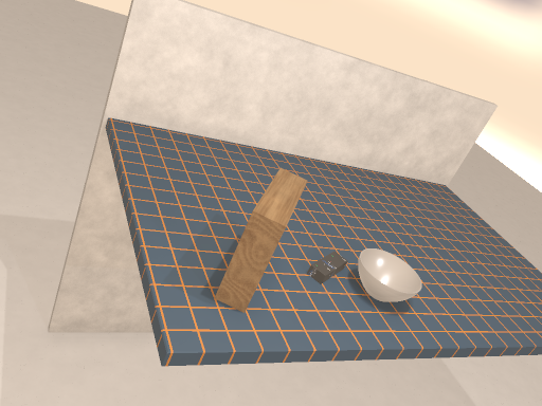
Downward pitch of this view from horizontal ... 27 deg
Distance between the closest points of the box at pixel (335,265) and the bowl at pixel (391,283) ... 2.5 centimetres
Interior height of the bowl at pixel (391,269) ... 5.5 centimetres
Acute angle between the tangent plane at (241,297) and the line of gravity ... 0 deg
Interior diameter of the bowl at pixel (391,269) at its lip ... 12.9 centimetres
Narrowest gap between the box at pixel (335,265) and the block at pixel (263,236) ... 7.5 centimetres
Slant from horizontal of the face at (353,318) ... 0 deg
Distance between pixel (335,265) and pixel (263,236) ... 29.4 centimetres
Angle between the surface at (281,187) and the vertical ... 90 deg
